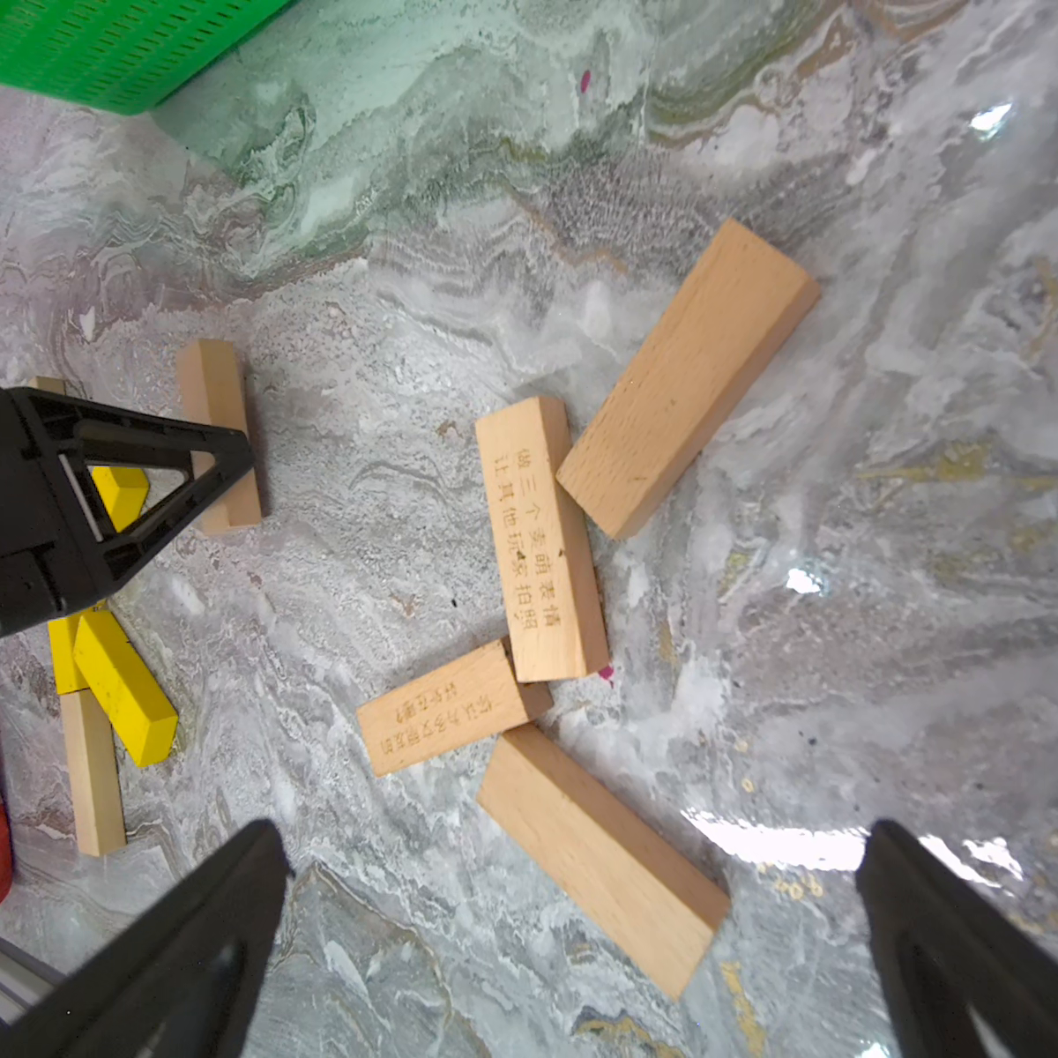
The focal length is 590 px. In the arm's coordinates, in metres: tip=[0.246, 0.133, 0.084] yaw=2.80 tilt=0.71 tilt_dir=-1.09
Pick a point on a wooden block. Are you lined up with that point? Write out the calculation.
Wooden block: at (743, 302)
Spot straight below the gripper: (718, 722)
Offset right in the image ≈ 0.011 m
Offset up in the image ≈ 0.097 m
Image right, in the arm's axes = (cos(yaw), sin(yaw)) = (cos(2.80), sin(2.80)) = (-0.942, 0.335)
Image up, in the arm's axes = (-sin(yaw), cos(yaw)) = (-0.335, -0.942)
Move = offset right × image right + offset up × image up = 0.011 × (-0.942, 0.335) + 0.097 × (-0.335, -0.942) = (-0.043, -0.088) m
Goal = tip + move = (0.246, 0.133) + (-0.043, -0.088) = (0.203, 0.045) m
Distance to move = √((-0.043)² + (-0.088)²) = 0.098 m
Lined up (within 0.02 m)? 0.098 ≥ 0.02, so no
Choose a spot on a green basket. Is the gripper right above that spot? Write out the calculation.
Green basket: at (102, 53)
Spot straight below the gripper: (718, 722)
Offset right in the image ≈ -0.240 m
Offset up in the image ≈ 0.227 m
Image right, in the arm's axes = (cos(yaw), sin(yaw)) = (cos(2.80), sin(2.80)) = (-0.942, 0.335)
Image up, in the arm's axes = (-sin(yaw), cos(yaw)) = (-0.335, -0.942)
Move = offset right × image right + offset up × image up = -0.240 × (-0.942, 0.335) + 0.227 × (-0.335, -0.942) = (0.150, -0.294) m
Goal = tip + move = (0.246, 0.133) + (0.150, -0.294) = (0.396, -0.161) m
Distance to move = √(0.150² + (-0.294)²) = 0.330 m
Lined up (within 0.02 m)? 0.330 ≥ 0.02, so no
